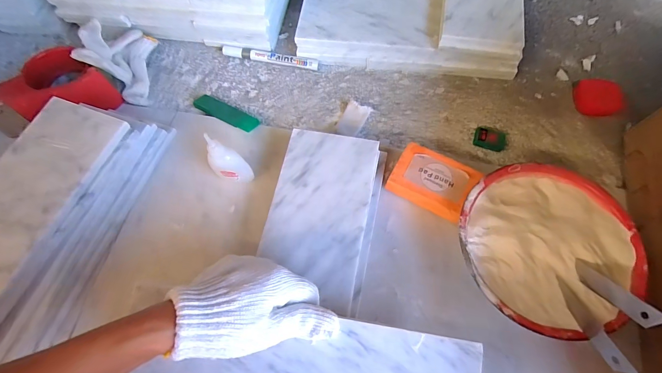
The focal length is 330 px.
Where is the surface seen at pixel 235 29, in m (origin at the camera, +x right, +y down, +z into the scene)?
(-0.135, -0.220, 0.465)

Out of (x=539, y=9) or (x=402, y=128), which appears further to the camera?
(x=539, y=9)

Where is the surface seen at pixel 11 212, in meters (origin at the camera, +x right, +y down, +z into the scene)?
(-0.321, 0.026, 0.333)

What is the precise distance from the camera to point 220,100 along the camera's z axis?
18.65 inches

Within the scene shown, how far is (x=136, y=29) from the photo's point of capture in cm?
50.2

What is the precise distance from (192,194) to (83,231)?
4.56 inches

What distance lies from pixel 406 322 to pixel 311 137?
0.227 m

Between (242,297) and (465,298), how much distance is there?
23.2 cm

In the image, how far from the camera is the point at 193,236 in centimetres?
38.0

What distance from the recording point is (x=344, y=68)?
19.50 inches

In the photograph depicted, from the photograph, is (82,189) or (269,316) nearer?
(269,316)

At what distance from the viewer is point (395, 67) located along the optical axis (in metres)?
0.480

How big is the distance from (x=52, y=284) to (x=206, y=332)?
0.234 m

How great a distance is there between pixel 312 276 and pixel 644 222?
1.172ft

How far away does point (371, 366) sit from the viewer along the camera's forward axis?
272 mm

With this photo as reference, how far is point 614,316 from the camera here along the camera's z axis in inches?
11.68

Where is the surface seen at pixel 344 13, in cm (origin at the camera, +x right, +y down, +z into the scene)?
(1.9, -25.4, 48.7)

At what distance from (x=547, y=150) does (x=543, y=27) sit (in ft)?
0.711

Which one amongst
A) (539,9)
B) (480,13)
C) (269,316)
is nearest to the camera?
(269,316)

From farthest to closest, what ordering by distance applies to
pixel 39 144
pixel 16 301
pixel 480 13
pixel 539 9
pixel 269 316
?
pixel 539 9 > pixel 480 13 > pixel 39 144 > pixel 16 301 > pixel 269 316

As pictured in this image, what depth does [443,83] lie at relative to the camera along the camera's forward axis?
47.3 centimetres

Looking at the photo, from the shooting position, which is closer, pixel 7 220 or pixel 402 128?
pixel 7 220

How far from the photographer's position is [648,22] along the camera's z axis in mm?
502
